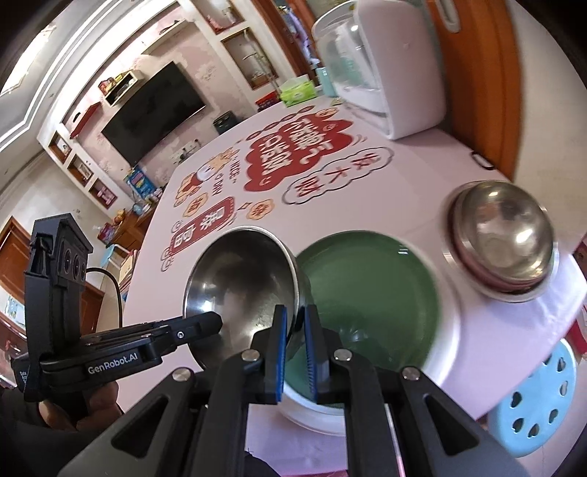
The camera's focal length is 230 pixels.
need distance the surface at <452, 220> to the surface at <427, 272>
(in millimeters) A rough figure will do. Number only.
63
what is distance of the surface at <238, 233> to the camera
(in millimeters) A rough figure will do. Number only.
162
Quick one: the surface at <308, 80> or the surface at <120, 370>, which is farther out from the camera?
surface at <308, 80>
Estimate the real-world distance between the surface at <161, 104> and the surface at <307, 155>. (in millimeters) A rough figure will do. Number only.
2068
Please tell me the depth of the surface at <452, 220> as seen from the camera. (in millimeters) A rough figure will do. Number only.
182
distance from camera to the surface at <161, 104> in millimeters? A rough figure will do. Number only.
1521
